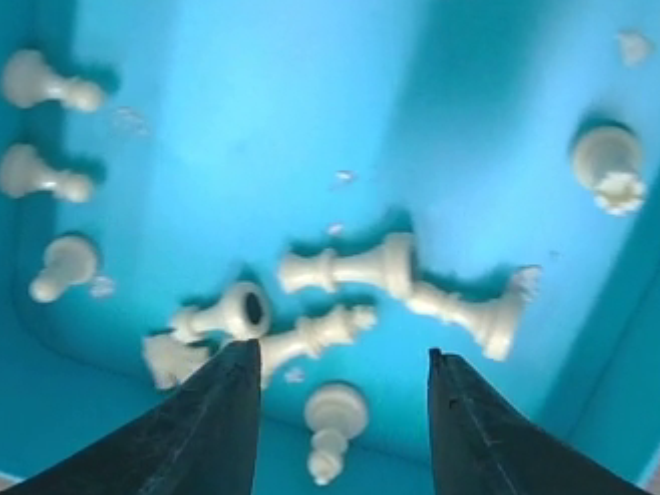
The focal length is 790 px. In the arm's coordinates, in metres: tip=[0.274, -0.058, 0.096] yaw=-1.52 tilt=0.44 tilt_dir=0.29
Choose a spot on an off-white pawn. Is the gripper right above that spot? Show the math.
Off-white pawn: at (29, 81)
Spot straight below the gripper: (379, 205)
Offset right in the image ~ -0.091 m
Offset up in the image ~ 0.036 m
Image right, in the arm's axes = (cos(yaw), sin(yaw)) = (cos(-1.52), sin(-1.52)) = (0.051, -0.999)
Image up, in the arm's axes = (-sin(yaw), cos(yaw)) = (0.999, 0.051)
Move = offset right * image right + offset up * image up = -0.091 * (0.051, -0.999) + 0.036 * (0.999, 0.051) = (0.031, 0.093) m
New position = tip + move = (0.274, -0.058) + (0.031, 0.093) = (0.305, 0.035) m
Distance to move = sqrt(0.031**2 + 0.093**2) = 0.098 m
Lined up (within 0.02 m)? 0.098 >= 0.02, so no
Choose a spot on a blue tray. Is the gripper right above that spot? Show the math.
Blue tray: at (269, 57)
Spot straight below the gripper: (379, 205)
Offset right in the image ~ -0.029 m
Offset up in the image ~ 0.042 m
Image right, in the arm's axes = (cos(yaw), sin(yaw)) = (cos(-1.52), sin(-1.52)) = (0.051, -0.999)
Image up, in the arm's axes = (-sin(yaw), cos(yaw)) = (0.999, 0.051)
Move = offset right * image right + offset up * image up = -0.029 * (0.051, -0.999) + 0.042 * (0.999, 0.051) = (0.040, 0.031) m
New position = tip + move = (0.274, -0.058) + (0.040, 0.031) = (0.314, -0.027) m
Distance to move = sqrt(0.040**2 + 0.031**2) = 0.051 m
Lined up (within 0.02 m)? 0.051 >= 0.02, so no
